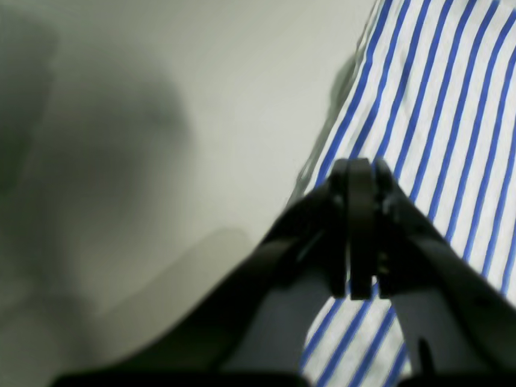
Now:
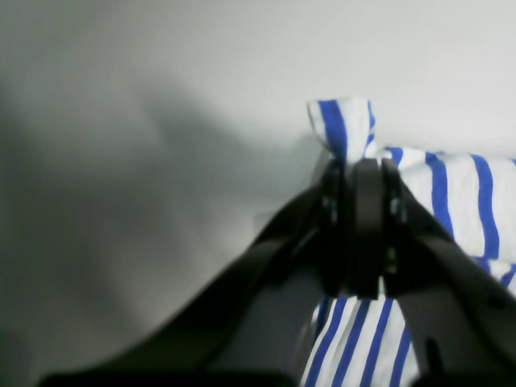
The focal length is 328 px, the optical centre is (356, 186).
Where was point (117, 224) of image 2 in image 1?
[61, 155]
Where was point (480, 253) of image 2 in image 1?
hidden
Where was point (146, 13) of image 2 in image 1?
out of view
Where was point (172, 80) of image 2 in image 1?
[174, 29]
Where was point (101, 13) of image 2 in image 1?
out of view
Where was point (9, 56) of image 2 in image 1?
out of view
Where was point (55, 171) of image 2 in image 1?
[5, 77]
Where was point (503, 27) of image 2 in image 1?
[494, 88]
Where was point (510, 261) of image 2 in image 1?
hidden
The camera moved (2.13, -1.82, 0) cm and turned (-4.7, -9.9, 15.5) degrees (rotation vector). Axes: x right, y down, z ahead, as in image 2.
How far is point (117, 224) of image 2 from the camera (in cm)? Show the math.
Same point in image 1: (61, 155)
Lens distortion: small
Without the rotation = (61, 155) rotated by (4.7, 9.9, -15.5) degrees = (148, 197)
Disparity in x = 148 - 117 = 31 px
Pixels from centre = 148 - 356 = -208 px
Depth = (focal length × move right - pixels from centre × move ahead) / disparity = (328 × 2.13 - (-208) × 0) / 31 = (698.64 - 0) / 31 = 698.64 / 31 = 22.5 cm
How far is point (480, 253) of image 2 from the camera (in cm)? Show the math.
Same point in image 1: hidden, so can't triangulate
Depth by eye ≈ 19.4 cm
